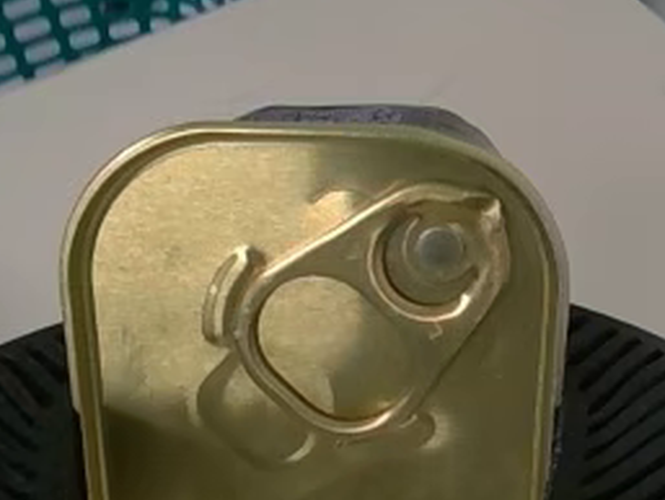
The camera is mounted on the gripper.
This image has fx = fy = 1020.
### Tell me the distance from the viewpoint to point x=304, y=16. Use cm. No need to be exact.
51 cm

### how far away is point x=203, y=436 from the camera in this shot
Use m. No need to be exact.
0.10 m

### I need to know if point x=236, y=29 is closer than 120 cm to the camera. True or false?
true

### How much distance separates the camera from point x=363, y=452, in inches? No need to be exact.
4 in

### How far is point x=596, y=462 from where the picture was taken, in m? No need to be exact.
0.09 m

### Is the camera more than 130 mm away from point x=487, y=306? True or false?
false

